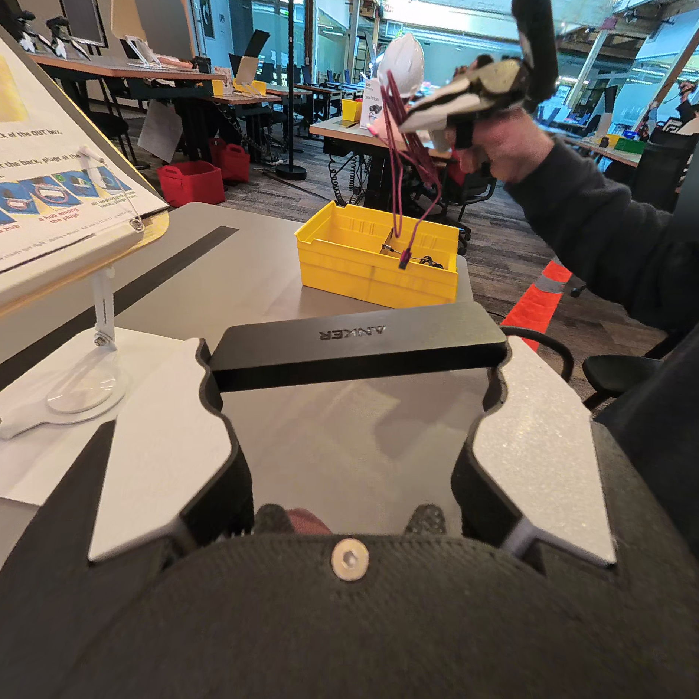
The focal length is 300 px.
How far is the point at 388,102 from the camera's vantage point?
1.251ft

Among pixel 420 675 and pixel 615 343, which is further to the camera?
pixel 615 343

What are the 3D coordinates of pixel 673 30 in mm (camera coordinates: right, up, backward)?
(5212, 5123, -4791)

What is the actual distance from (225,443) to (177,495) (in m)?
0.014

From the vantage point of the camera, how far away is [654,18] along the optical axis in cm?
488.5

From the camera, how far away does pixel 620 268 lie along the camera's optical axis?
405 millimetres

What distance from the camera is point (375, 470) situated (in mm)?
326

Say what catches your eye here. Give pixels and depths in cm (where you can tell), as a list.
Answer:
- orange cone (536, 300): 134.8 cm
- grey table (235, 281): 56.6 cm
- cable (426, 163)
- white stand (84, 385): 35.0 cm
- yellow bin (378, 261): 49.6 cm
- tilted instruction sheet (54, 165): 27.4 cm

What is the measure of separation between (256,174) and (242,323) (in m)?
3.780

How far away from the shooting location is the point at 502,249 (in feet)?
9.138

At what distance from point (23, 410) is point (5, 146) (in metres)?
0.252

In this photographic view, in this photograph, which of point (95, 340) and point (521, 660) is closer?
point (521, 660)

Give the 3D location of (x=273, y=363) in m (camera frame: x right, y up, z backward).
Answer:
(-0.027, -0.005, -0.106)

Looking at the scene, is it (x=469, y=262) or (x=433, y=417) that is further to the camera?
(x=469, y=262)

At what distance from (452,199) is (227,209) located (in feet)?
6.716

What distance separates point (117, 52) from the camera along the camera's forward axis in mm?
4652

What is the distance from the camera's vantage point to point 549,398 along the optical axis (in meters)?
0.086

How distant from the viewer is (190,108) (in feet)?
8.643
